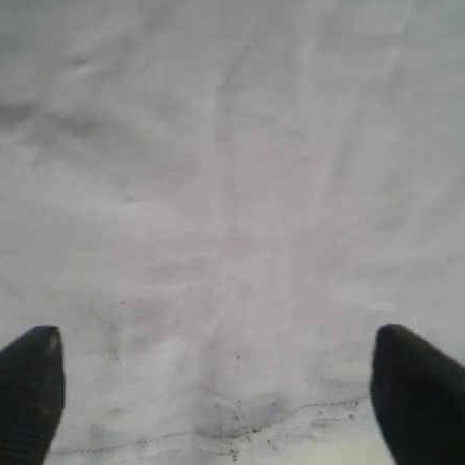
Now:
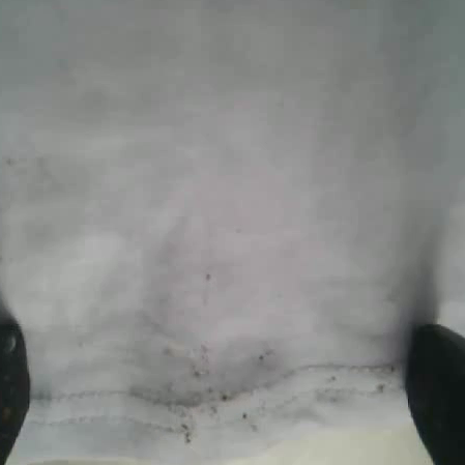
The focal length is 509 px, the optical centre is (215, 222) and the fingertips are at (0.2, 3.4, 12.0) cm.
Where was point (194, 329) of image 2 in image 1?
[232, 390]
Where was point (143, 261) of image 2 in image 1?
[198, 352]
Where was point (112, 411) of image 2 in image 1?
[185, 445]
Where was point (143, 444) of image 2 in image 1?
[206, 464]
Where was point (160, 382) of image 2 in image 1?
[214, 424]
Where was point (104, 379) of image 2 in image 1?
[179, 425]
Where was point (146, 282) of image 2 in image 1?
[201, 363]
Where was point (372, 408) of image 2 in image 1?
[346, 429]
